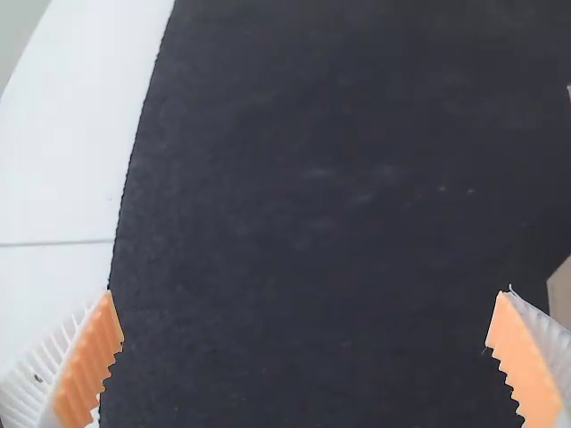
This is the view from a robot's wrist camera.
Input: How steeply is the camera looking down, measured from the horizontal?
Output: 61 deg
